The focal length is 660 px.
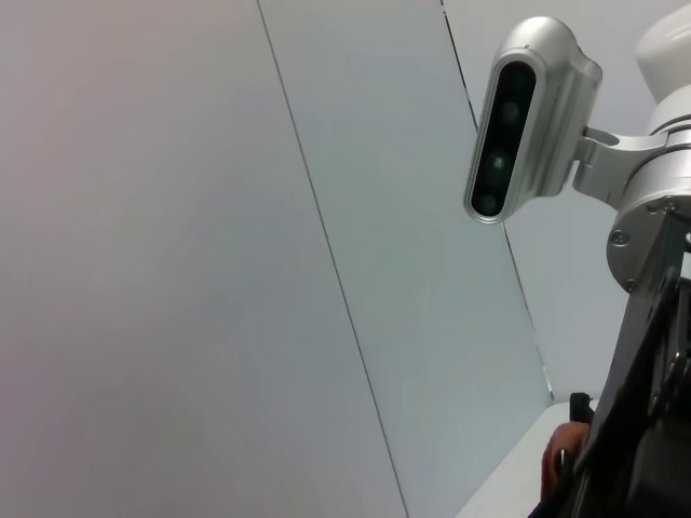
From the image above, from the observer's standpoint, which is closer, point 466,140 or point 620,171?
point 620,171

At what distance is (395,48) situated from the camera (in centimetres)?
82.1

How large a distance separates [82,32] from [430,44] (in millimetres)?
522

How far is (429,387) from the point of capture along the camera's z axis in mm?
759

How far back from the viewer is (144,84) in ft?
1.715

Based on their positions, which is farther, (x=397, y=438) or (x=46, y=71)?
(x=397, y=438)

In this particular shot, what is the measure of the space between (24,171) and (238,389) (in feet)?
0.764

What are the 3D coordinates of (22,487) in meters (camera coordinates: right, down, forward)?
(-0.193, 0.138, 0.406)

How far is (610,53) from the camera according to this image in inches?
30.99

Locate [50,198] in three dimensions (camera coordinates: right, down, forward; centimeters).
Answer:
(-19.5, -4.3, 44.9)

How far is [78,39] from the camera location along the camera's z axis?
1.593 ft

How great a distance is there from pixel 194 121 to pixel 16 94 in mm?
146

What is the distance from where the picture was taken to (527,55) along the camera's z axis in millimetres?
236

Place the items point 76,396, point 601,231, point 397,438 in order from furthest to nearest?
point 601,231
point 397,438
point 76,396

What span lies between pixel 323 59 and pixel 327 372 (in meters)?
0.332

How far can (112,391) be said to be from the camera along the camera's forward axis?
0.461 metres

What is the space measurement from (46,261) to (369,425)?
1.181ft

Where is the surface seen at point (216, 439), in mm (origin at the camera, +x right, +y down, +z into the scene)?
(-96, 140, 520)

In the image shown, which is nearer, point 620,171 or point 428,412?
point 620,171

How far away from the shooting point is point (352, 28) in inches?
29.85

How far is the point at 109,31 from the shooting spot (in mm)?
506

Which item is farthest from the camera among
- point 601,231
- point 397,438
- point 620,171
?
point 601,231

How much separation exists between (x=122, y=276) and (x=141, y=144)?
0.107 meters
